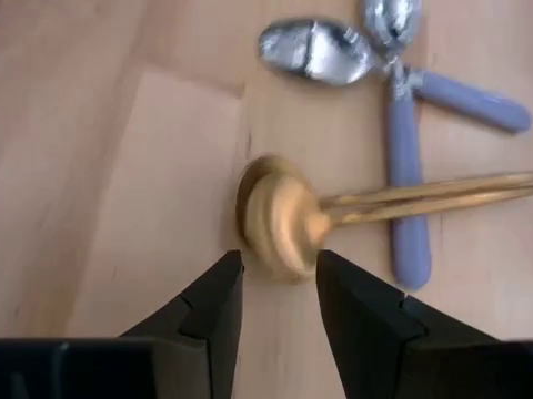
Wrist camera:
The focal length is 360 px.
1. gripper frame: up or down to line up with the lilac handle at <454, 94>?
up
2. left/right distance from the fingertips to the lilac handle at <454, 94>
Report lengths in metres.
0.094 to the right
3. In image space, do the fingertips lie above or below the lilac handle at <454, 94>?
below
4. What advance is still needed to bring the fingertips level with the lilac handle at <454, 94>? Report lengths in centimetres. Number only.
9.6
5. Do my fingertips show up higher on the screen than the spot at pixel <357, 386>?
yes
